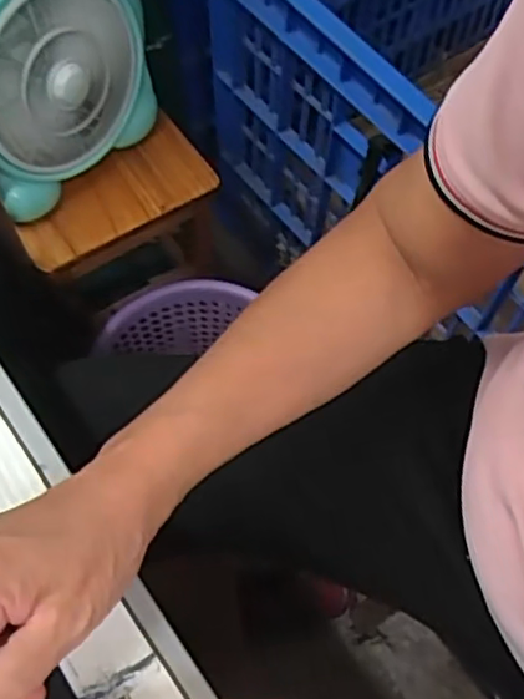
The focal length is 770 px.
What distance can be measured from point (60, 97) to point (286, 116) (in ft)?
0.943

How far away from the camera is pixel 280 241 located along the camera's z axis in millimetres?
1117

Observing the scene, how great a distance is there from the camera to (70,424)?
54.6 cm

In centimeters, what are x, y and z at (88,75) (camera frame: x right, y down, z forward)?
(-16.5, -26.0, 75.0)

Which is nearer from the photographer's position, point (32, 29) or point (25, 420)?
point (25, 420)

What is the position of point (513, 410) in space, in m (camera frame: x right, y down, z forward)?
(0.136, 0.033, 0.413)

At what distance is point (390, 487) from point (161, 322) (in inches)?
21.57

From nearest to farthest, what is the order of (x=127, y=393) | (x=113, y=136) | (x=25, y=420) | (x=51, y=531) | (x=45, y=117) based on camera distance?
(x=51, y=531) → (x=25, y=420) → (x=127, y=393) → (x=45, y=117) → (x=113, y=136)

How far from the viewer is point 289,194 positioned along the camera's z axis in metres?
1.053

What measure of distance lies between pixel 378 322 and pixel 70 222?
0.521 meters

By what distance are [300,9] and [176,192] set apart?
22.5 centimetres

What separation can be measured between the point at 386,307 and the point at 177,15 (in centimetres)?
80.6

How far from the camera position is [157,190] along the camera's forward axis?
86.5 cm

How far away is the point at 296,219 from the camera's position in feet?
3.459

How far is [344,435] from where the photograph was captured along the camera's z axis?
490mm

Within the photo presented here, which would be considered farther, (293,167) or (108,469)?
(293,167)

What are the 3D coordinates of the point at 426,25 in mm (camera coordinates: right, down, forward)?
(251, -493, 1208)

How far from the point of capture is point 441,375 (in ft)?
1.651

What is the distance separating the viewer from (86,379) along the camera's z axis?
54.8cm

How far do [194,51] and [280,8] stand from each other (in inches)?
13.44

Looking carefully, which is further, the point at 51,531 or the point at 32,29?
the point at 32,29

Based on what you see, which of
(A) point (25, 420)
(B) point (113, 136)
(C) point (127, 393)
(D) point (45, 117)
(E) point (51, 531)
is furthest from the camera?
(B) point (113, 136)

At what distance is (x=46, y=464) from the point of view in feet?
1.294
